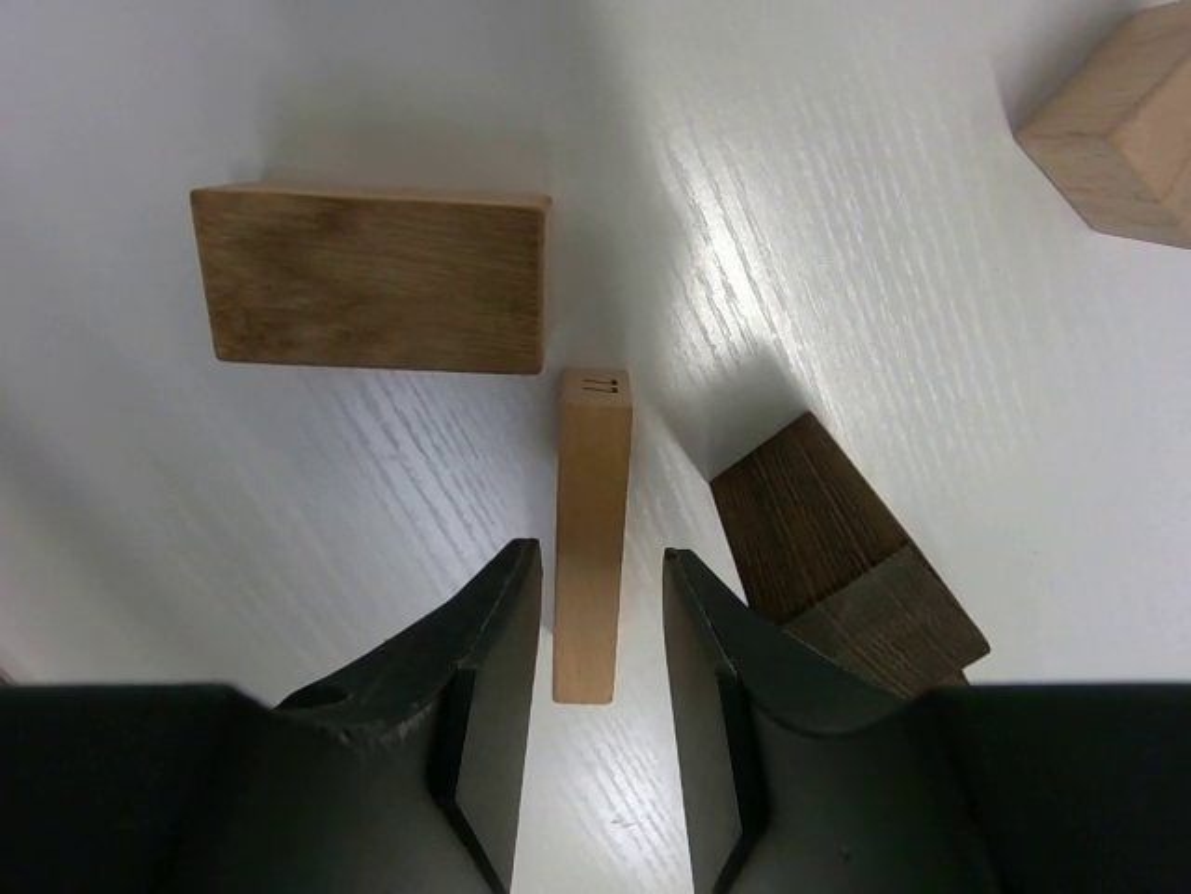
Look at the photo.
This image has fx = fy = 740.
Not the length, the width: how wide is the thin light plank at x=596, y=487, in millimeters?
14 mm
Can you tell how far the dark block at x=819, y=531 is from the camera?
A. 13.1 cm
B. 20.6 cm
A
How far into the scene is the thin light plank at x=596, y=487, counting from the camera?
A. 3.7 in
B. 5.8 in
B
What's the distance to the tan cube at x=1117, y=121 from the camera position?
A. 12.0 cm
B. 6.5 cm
A
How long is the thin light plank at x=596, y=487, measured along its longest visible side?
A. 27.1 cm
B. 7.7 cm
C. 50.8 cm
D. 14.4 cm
B
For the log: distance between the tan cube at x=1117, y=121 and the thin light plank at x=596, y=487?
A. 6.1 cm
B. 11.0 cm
B
